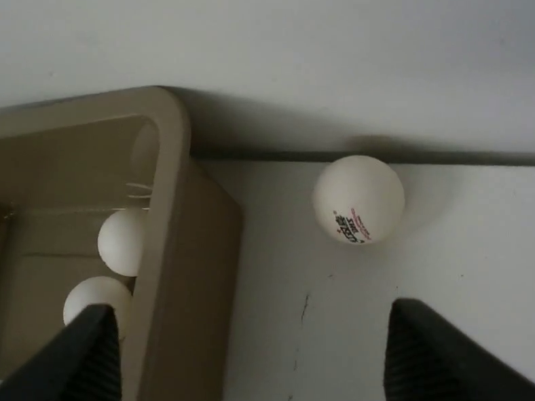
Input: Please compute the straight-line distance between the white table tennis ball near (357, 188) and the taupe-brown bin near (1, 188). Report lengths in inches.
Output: Close to 11 inches.
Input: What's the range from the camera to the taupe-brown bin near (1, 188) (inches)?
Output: Looks like 18 inches.
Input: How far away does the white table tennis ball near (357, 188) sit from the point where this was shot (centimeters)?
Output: It's about 26 centimeters away.
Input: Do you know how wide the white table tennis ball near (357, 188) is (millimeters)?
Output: Roughly 39 millimeters.
